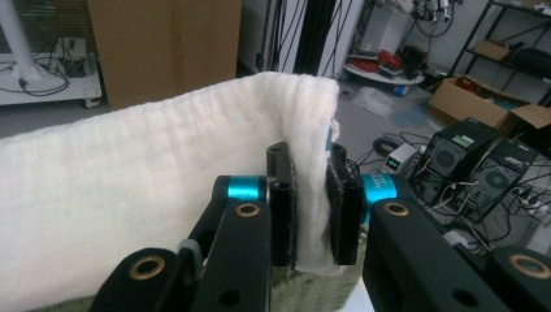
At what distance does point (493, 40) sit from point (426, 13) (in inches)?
27.45

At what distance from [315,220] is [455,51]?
3.243m

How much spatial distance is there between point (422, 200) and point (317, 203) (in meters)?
1.609

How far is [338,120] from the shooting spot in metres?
2.075

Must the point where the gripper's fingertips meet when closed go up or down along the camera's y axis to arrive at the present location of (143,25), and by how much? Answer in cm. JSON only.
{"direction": "up", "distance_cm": 67.7}

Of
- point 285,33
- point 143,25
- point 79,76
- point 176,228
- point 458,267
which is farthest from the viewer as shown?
point 79,76

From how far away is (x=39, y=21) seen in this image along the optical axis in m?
1.803

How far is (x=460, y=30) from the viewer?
8.451 ft

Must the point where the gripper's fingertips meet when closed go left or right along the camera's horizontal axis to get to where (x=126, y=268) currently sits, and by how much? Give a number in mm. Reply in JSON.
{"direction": "left", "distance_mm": 38}

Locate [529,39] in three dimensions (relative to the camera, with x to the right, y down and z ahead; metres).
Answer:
(2.116, -0.970, 2.329)

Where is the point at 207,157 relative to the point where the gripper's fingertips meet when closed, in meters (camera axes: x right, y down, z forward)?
(-0.050, -0.007, 0.059)

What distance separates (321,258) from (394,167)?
153.4cm

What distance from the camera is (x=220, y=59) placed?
1.767 metres

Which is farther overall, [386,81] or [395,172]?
[386,81]

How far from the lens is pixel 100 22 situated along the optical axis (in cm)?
132.5

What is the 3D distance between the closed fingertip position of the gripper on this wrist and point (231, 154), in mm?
68

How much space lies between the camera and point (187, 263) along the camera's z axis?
0.060 meters

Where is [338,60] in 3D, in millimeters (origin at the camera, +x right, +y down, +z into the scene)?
(506, -760, 2225)

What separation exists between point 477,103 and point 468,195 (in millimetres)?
1016

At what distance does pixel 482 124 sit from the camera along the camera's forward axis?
1499mm

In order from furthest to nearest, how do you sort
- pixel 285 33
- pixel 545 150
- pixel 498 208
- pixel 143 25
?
pixel 545 150
pixel 498 208
pixel 143 25
pixel 285 33

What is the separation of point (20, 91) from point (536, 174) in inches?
123.31

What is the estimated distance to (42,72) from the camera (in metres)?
1.568

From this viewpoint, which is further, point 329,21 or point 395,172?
point 395,172

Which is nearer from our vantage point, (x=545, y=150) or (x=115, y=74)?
(x=115, y=74)

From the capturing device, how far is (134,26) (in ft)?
4.619

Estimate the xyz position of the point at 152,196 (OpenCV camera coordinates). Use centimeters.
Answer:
(-7.2, 2.4, 16.6)
